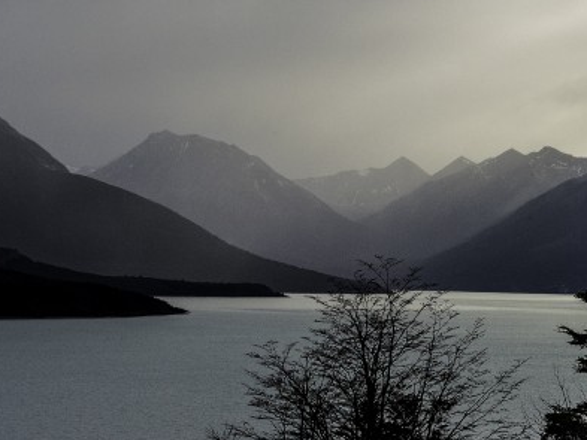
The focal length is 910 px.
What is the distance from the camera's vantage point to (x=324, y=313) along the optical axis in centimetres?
2943

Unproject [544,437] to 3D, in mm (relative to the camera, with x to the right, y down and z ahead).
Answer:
(9967, 8681, 35550)

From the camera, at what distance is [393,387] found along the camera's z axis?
27285 millimetres

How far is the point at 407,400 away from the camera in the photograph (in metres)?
26.5

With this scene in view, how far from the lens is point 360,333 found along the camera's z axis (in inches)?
1089

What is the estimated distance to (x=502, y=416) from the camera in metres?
72.8

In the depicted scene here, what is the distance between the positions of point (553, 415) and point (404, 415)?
16028 millimetres

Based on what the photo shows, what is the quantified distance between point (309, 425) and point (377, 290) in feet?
22.7

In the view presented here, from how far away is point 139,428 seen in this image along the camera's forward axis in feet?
265

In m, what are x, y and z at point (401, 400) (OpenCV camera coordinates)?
(3.13, 5.27, 26.35)

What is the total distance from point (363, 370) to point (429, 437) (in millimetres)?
3106

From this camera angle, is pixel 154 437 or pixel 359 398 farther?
pixel 154 437

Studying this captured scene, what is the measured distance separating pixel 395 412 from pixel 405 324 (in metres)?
2.88

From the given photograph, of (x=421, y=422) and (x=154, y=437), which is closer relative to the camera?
(x=421, y=422)

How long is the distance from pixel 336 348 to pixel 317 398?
1885 mm

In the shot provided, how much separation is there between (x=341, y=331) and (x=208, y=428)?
50671mm

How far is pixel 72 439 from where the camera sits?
3040 inches

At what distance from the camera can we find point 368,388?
26.5 metres

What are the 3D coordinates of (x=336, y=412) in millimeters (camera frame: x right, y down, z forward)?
(1311, 5826, 27426)

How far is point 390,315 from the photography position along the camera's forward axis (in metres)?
28.8
